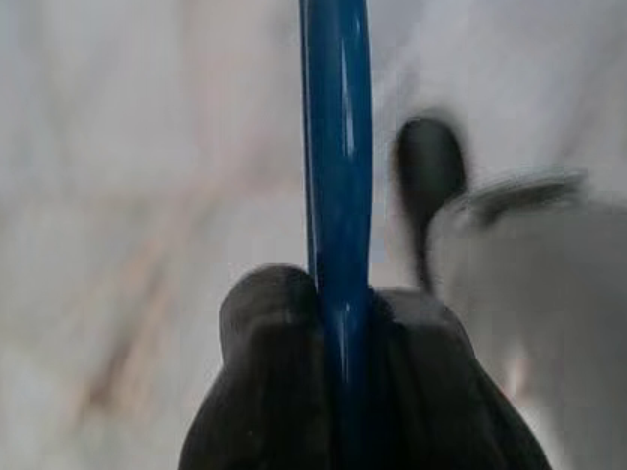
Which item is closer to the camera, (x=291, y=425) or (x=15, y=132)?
(x=291, y=425)

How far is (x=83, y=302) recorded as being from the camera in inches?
25.24

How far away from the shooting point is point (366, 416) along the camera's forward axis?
0.079 m

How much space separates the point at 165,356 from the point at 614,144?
19.62 inches

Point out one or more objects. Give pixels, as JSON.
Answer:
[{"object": "blue plastic hanger", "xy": [333, 162]}]

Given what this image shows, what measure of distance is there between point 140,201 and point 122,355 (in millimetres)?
168

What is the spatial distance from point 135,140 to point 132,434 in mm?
322

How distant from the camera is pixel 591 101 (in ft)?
1.960

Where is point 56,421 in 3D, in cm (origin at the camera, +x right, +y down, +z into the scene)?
(-29.0, 21.0, 67.2)

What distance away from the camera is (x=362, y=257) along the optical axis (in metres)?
0.086

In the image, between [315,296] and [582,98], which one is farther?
[582,98]

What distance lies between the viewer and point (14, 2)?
0.610 metres

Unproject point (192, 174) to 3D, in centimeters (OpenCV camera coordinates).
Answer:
(-12.3, -6.0, 61.6)

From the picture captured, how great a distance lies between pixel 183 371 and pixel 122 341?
7.3 centimetres

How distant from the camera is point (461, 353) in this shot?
75 mm

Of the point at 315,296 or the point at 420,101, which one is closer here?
the point at 315,296

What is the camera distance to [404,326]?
0.253 ft

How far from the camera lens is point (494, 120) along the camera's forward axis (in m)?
0.602
